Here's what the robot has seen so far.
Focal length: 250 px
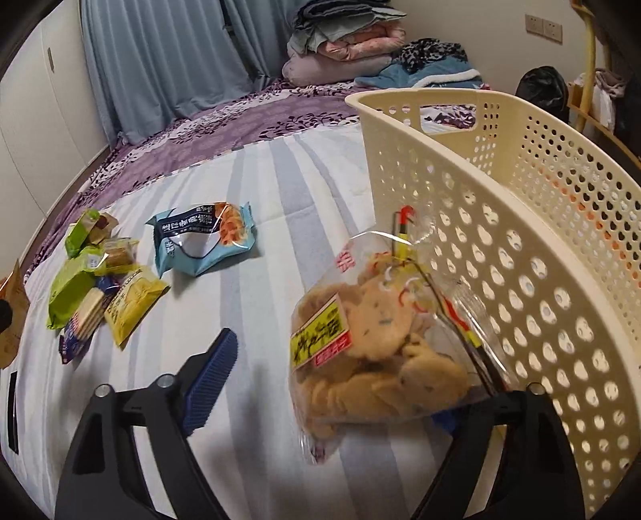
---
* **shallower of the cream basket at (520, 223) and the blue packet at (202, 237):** cream basket
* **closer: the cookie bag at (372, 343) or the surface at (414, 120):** cookie bag at (372, 343)
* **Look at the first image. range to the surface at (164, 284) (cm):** 19
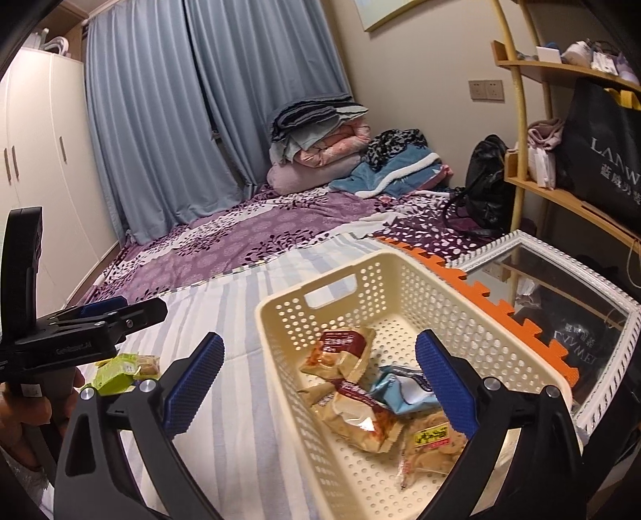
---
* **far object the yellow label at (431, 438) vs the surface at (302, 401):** surface at (302, 401)
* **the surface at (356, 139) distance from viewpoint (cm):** 123
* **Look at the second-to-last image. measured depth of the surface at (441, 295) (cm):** 8
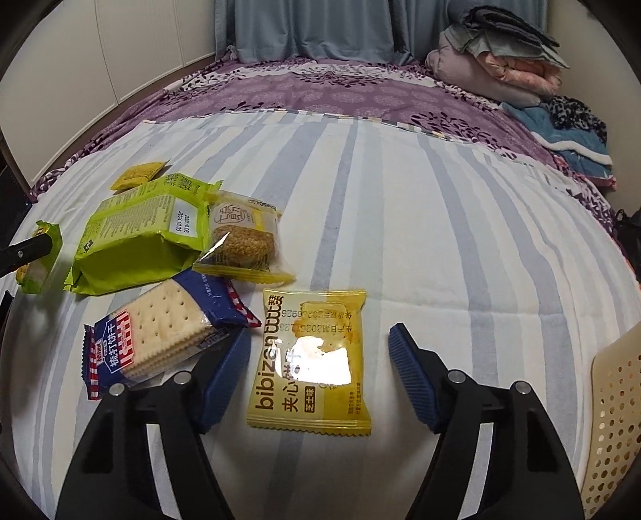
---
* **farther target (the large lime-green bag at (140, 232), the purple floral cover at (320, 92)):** purple floral cover
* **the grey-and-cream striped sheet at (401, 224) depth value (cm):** 17
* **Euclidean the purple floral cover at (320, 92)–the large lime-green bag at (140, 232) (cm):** 67
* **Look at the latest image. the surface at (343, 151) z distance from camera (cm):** 24
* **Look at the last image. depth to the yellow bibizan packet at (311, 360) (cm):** 11
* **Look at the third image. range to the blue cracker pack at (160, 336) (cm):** 10
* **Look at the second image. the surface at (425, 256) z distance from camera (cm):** 48
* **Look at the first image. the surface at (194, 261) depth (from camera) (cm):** 19
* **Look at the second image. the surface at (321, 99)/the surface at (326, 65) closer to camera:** surface at (321, 99)
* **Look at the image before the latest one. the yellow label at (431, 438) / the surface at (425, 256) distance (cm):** 38
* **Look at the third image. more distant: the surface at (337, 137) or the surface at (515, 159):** surface at (515, 159)
